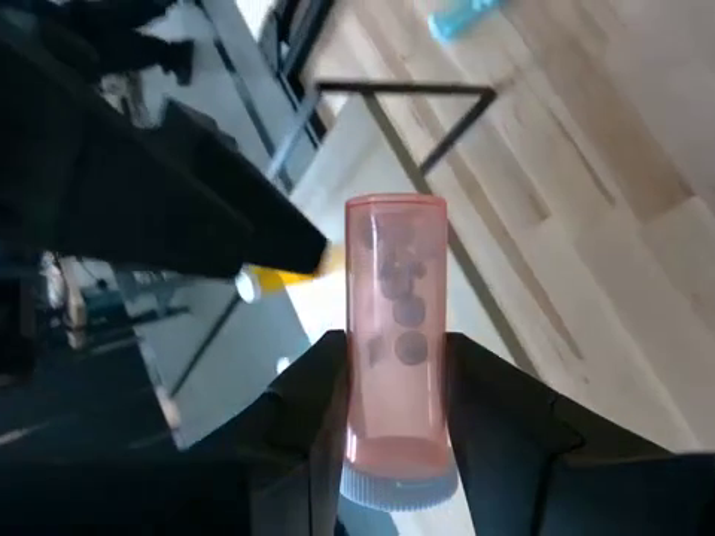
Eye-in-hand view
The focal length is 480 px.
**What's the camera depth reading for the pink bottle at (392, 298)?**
~0.11 meters

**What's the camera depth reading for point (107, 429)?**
~4.51 meters

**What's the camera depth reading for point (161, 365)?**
~4.89 meters

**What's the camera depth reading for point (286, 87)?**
~0.60 meters

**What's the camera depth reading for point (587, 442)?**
~0.06 meters

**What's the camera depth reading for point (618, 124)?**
~0.33 meters

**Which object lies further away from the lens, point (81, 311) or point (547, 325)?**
point (81, 311)

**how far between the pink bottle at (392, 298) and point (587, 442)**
~0.05 meters

